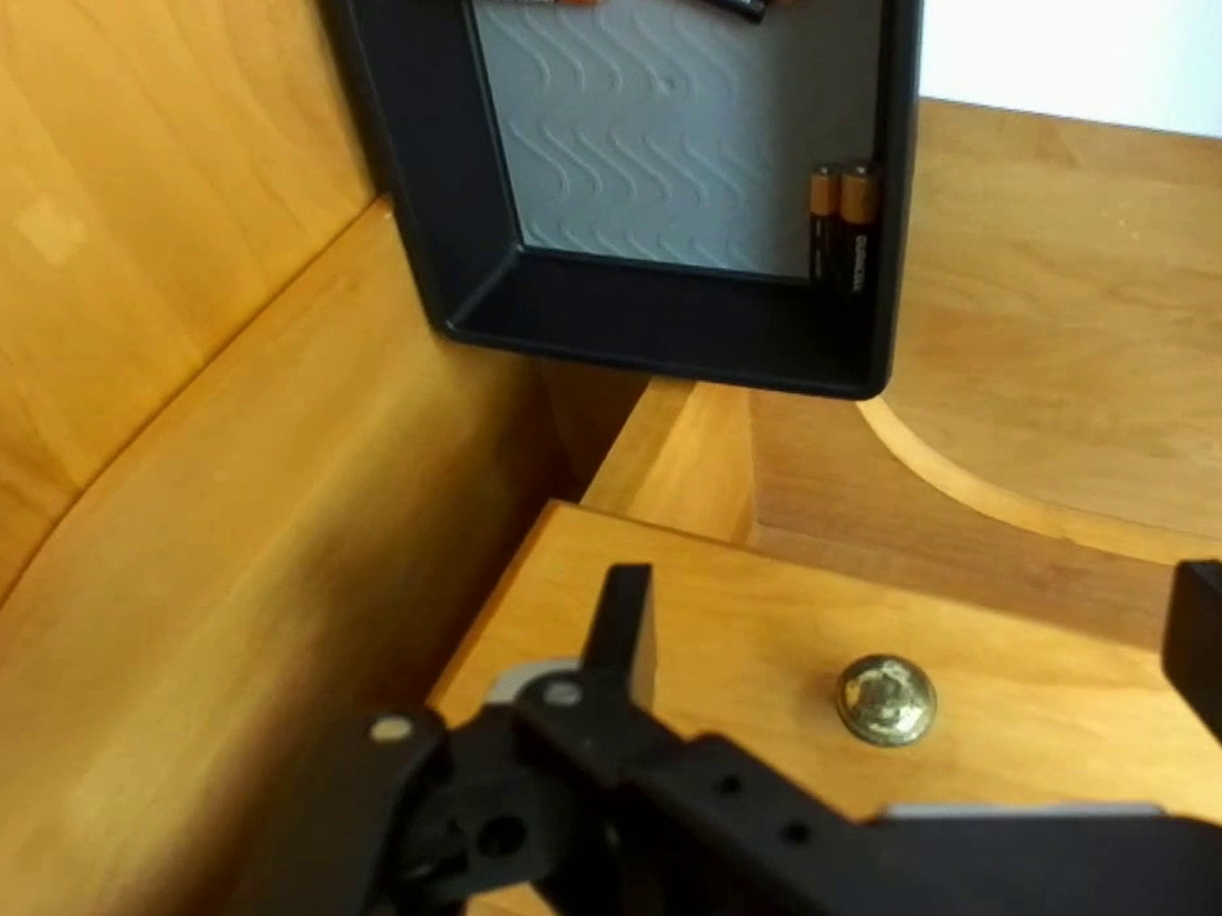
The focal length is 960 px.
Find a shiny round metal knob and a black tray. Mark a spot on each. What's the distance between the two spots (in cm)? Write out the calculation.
Shiny round metal knob: at (885, 694), depth ≈ 22.5 cm
Black tray: at (635, 315), depth ≈ 35.2 cm
Difference across the image ≈ 13.2 cm
Depth difference = 35.2 - 22.5 = 12.7 cm
Distance = sqrt(difference across the image^2 + depth difference^2) = sqrt(13.2^2 + 12.7^2) = 18.3 cm
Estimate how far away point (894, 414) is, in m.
0.41
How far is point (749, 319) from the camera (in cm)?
34.4
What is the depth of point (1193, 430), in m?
0.37
